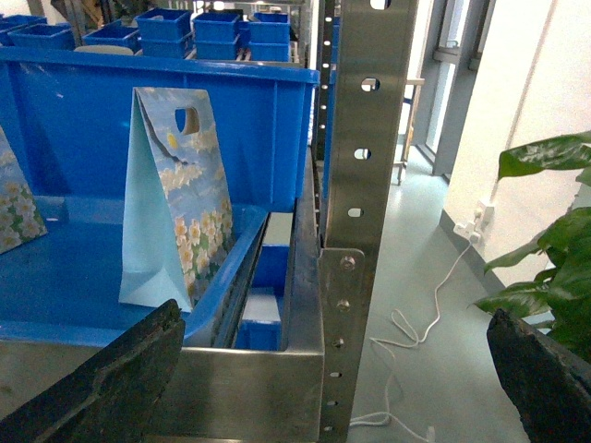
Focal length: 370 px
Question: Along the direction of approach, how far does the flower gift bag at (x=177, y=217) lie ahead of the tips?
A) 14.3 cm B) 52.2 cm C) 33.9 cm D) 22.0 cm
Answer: A

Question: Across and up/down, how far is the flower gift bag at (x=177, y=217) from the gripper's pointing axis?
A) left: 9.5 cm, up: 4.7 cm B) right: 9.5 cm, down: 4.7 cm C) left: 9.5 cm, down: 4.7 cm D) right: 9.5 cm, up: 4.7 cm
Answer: C

